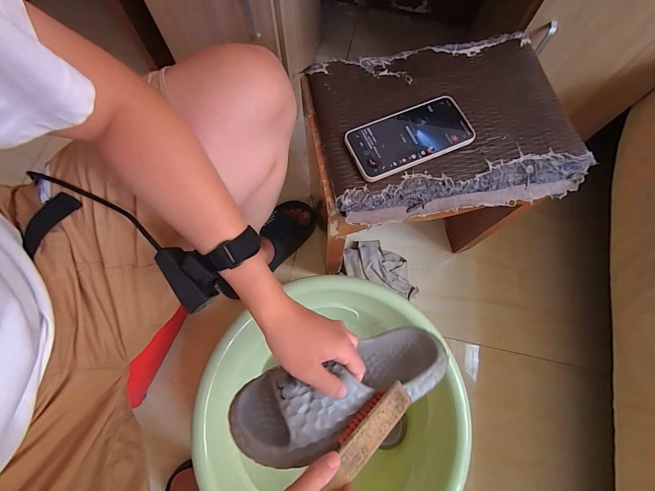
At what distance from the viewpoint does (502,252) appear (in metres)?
0.811

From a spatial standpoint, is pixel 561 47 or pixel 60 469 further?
pixel 561 47

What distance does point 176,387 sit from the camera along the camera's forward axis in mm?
696

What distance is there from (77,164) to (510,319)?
35.36 inches

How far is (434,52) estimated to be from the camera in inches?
18.79

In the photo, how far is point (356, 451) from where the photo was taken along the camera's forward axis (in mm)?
324

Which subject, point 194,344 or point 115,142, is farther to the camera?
point 194,344

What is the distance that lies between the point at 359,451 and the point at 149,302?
31.3cm

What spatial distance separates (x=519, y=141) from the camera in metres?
0.415

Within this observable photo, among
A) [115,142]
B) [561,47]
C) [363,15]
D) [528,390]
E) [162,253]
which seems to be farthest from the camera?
[363,15]

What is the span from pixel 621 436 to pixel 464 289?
14.84 inches

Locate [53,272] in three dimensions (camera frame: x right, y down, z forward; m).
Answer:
(-0.301, 0.030, 0.333)

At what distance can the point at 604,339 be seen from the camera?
2.463ft

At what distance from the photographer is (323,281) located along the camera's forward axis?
23.93 inches

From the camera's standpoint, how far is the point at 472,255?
0.807 m

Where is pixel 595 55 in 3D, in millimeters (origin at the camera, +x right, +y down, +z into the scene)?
(508, -360, 572)

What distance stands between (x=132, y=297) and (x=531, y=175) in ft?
1.792

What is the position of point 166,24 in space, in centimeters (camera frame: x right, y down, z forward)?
(-37.2, -51.3, 70.0)

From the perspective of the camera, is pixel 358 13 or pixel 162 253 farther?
pixel 358 13

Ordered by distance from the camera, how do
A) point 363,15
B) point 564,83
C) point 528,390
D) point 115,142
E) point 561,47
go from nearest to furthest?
point 115,142 < point 561,47 < point 564,83 < point 528,390 < point 363,15

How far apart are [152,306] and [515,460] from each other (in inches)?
31.00

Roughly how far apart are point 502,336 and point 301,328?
64.7cm

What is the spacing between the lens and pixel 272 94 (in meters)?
0.328
